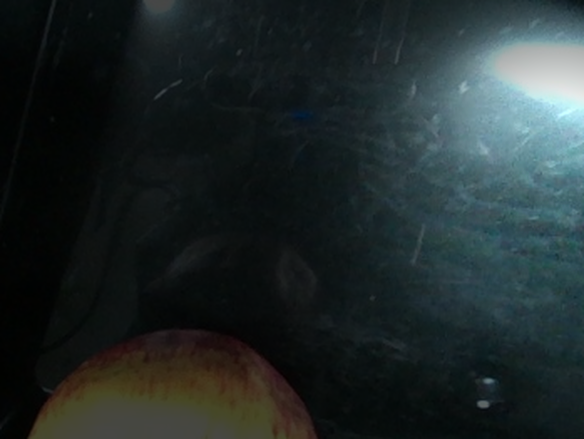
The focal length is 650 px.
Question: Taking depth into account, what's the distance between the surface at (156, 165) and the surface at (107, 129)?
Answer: 1.7 cm

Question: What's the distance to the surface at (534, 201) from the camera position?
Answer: 17.7 cm

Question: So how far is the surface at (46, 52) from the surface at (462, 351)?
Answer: 14.3 cm

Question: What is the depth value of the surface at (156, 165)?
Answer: 18.0 cm

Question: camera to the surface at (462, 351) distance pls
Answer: 18.6 cm

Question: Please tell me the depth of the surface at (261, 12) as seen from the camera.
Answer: 17.1 cm

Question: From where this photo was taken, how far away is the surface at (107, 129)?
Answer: 17.9 cm

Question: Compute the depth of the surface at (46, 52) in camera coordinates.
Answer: 17.5 cm

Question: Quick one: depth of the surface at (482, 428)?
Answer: 19.0 cm

